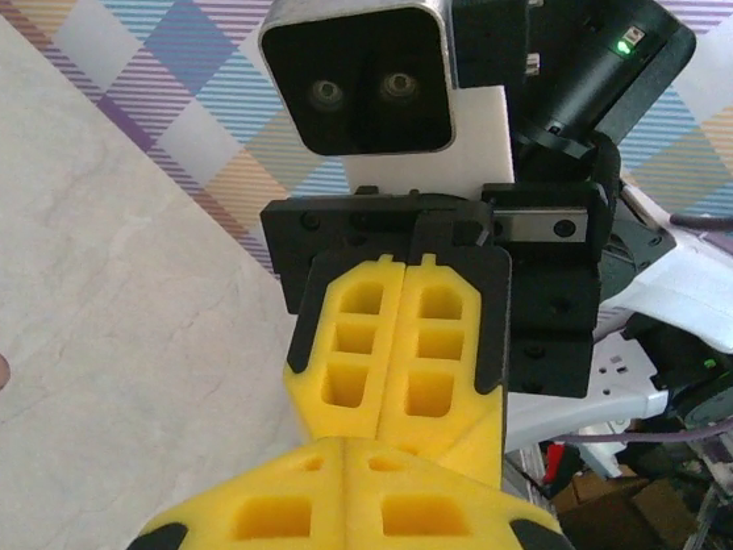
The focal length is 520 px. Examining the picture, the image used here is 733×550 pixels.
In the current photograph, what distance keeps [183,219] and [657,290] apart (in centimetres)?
50.6

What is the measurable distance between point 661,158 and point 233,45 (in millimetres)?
547

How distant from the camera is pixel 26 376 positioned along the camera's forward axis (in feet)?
1.199

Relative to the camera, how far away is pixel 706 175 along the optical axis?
0.657 m

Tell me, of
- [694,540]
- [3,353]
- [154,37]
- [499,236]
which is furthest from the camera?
[694,540]

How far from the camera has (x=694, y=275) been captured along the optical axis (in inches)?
12.28

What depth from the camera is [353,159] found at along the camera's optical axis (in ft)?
0.505

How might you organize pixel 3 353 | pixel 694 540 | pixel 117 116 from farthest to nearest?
pixel 694 540
pixel 117 116
pixel 3 353

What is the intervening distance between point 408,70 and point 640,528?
3.519 metres

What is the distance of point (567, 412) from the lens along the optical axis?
422 millimetres

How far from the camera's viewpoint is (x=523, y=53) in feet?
0.374

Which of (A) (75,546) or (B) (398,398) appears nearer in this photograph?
(B) (398,398)

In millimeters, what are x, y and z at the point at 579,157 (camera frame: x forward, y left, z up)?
(210, -85, 47)

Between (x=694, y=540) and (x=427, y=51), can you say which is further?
(x=694, y=540)

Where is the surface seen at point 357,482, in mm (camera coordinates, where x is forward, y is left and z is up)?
(73, 1, -29)

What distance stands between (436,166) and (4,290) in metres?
0.390

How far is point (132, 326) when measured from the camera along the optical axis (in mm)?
467

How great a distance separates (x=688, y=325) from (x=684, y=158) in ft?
1.290

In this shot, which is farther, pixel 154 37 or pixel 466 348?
pixel 154 37

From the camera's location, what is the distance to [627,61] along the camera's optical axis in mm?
183

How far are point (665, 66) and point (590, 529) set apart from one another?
3382 mm

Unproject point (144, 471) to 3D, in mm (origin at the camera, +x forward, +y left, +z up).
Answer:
(396, 174, -154)

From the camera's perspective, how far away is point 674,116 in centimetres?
62.5
